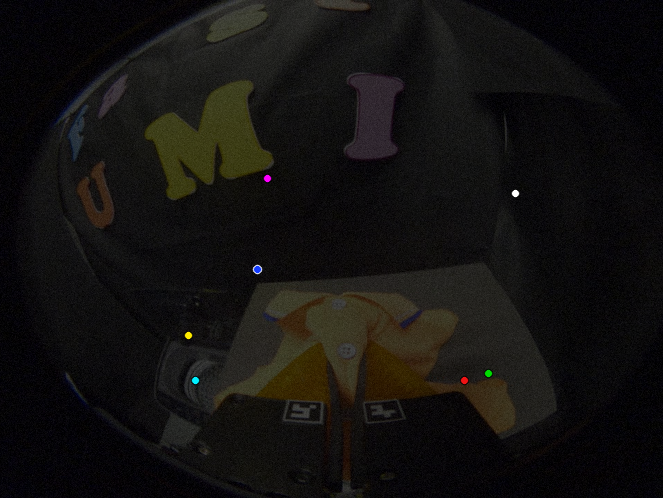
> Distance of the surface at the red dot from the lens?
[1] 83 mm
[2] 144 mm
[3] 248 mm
[2] 144 mm
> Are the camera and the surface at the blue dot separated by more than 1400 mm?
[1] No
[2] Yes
[1] No
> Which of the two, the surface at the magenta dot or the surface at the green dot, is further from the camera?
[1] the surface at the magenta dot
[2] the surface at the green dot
[1] the surface at the magenta dot
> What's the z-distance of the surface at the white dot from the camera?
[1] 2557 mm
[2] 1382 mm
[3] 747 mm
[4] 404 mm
[4] 404 mm
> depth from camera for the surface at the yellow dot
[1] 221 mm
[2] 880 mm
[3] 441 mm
[3] 441 mm
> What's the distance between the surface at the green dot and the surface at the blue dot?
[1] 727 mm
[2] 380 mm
[1] 727 mm
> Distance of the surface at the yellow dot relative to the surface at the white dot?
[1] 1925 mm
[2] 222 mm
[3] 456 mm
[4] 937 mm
[4] 937 mm
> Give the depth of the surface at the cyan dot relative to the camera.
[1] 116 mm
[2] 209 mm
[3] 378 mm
[3] 378 mm
